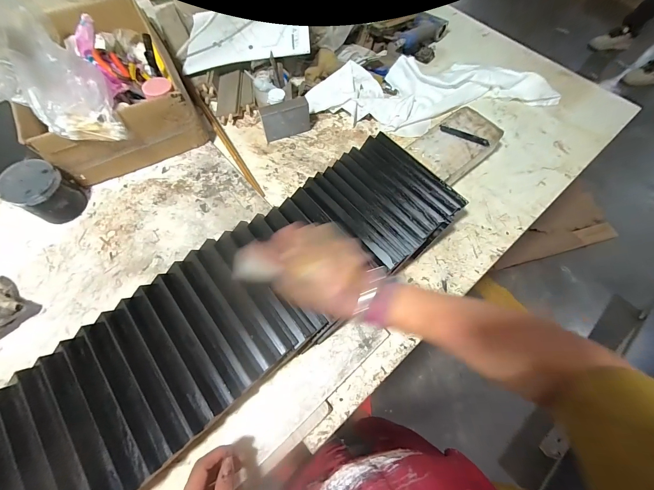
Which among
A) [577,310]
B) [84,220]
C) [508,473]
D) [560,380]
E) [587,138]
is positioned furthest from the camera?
[577,310]

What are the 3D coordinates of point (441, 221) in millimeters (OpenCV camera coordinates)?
(188, -38, 467)

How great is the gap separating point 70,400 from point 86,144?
0.38 meters

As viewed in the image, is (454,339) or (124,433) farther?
(124,433)

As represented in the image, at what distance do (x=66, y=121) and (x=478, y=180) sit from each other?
72.6 centimetres

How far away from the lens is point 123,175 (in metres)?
0.56

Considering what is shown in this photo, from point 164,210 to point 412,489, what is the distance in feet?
1.78

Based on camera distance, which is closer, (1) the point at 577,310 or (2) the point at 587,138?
(2) the point at 587,138

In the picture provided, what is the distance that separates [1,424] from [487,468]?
146.8 cm

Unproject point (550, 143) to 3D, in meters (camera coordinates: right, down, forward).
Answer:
(0.505, -0.229, 0.642)

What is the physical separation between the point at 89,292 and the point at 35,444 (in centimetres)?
21.1

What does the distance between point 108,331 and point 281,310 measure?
231 millimetres

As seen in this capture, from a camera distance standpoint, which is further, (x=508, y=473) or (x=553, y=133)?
(x=508, y=473)

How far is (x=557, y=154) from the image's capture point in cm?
61.9

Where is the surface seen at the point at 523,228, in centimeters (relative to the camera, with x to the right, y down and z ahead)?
(37.6, -3.2, 54.6)

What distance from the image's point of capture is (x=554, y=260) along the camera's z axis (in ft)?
4.71

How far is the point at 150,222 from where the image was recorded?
518 millimetres

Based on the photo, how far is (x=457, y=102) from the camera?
679mm

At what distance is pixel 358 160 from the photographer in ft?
1.70

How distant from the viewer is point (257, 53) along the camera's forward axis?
1.971ft

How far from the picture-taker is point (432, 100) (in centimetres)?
68.5

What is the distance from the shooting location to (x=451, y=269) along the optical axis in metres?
0.51

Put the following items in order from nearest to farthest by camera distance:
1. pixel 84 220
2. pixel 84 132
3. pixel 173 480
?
1. pixel 173 480
2. pixel 84 132
3. pixel 84 220
